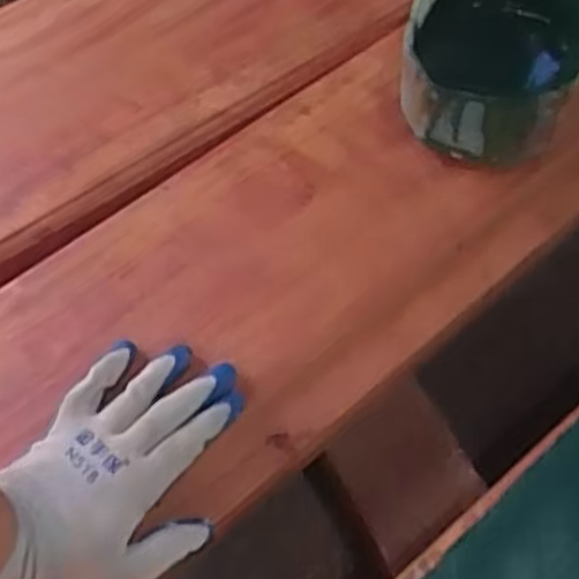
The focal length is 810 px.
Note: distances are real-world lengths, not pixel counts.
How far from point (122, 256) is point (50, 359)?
0.093 meters

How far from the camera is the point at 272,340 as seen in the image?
0.591 metres

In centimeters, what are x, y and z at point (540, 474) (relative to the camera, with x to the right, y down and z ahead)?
(16.6, 12.3, 53.3)

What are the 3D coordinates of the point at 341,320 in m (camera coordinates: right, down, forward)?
(0.039, 0.022, 0.595)

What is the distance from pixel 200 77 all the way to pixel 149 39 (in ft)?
0.226

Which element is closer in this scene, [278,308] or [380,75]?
[278,308]

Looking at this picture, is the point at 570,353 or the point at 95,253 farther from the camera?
the point at 570,353

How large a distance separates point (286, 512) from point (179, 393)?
6.71 inches

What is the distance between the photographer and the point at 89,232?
2.112 feet

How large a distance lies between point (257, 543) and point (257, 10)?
0.480m

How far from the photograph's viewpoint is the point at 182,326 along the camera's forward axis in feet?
1.966

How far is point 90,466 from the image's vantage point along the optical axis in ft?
1.698

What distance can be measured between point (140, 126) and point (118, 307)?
6.72 inches

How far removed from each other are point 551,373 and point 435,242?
0.240m

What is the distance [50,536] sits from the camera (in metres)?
0.485

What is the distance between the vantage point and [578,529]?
0.519 meters

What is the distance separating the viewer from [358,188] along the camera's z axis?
0.642 meters

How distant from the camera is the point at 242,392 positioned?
0.576 metres

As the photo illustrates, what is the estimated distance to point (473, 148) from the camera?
62.8cm

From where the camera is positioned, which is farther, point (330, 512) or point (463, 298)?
point (330, 512)

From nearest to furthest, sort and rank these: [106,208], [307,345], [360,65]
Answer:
[307,345]
[106,208]
[360,65]

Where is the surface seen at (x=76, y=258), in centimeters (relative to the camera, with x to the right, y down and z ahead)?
(-16.2, -2.4, 62.9)

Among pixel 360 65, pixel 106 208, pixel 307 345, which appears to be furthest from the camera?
pixel 360 65
